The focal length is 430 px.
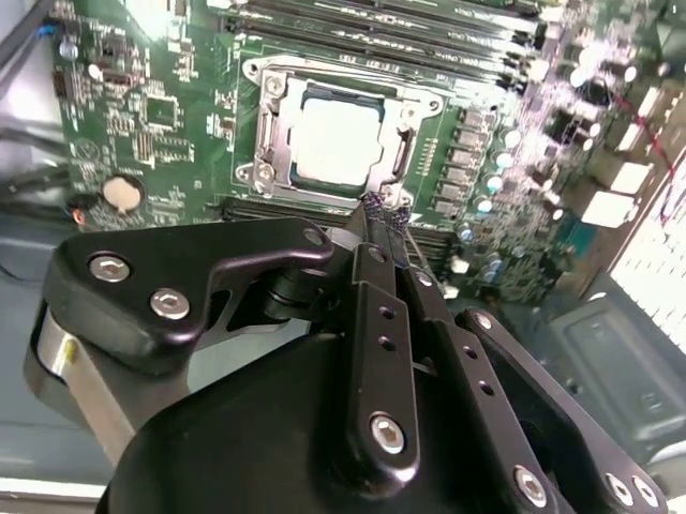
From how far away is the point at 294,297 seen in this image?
10.8 cm

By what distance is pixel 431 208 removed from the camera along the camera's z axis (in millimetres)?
252

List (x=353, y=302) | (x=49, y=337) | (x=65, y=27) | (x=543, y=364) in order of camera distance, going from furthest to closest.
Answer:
1. (x=543, y=364)
2. (x=65, y=27)
3. (x=353, y=302)
4. (x=49, y=337)

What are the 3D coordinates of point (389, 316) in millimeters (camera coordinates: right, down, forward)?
(11, 14, 94)

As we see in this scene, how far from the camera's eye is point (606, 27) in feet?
0.667

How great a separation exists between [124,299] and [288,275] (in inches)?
1.71

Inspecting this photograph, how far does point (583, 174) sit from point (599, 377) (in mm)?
112

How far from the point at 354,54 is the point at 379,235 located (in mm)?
112

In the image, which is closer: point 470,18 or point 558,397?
point 558,397

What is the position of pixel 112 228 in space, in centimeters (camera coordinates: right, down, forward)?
(-13.9, -1.6, 25.6)

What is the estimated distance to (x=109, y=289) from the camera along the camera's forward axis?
0.223 feet

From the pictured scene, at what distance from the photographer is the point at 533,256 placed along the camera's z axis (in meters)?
0.274

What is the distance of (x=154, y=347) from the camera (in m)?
0.066

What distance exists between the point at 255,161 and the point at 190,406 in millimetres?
185

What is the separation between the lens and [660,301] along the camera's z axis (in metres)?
0.204

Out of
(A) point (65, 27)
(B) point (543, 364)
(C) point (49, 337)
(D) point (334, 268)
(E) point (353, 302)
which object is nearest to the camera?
(C) point (49, 337)

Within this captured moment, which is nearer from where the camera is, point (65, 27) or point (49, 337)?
point (49, 337)

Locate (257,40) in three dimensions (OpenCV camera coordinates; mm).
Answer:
(-40, -103, 202)

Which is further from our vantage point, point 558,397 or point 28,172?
point 28,172

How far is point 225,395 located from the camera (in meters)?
0.065

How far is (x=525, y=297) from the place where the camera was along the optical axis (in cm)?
29.2

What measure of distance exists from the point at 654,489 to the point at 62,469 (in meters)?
0.169

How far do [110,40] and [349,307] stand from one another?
0.192 metres
